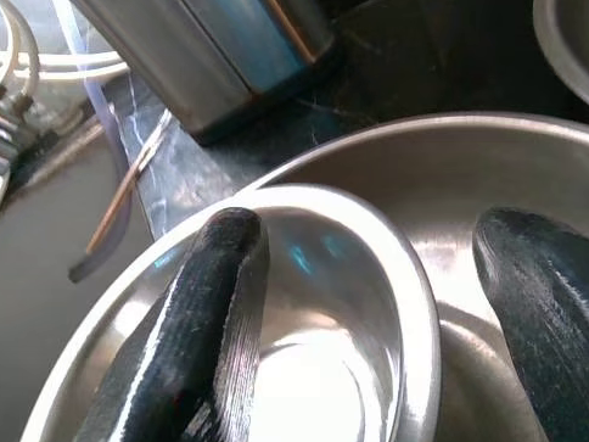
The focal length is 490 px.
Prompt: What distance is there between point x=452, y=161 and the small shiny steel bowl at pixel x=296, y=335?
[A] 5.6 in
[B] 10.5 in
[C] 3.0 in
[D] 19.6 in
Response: C

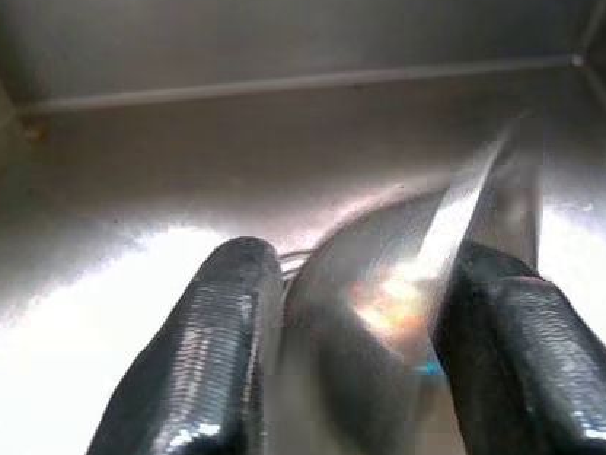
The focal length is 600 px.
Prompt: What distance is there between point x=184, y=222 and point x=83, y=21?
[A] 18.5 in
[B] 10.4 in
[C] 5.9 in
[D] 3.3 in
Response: C

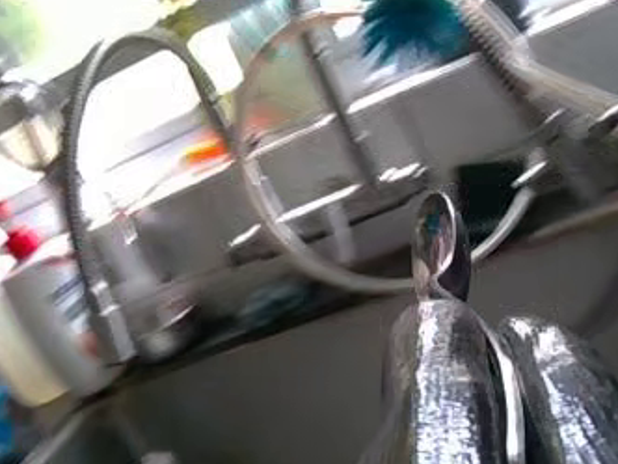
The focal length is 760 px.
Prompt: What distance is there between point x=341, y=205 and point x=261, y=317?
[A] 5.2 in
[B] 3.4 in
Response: A

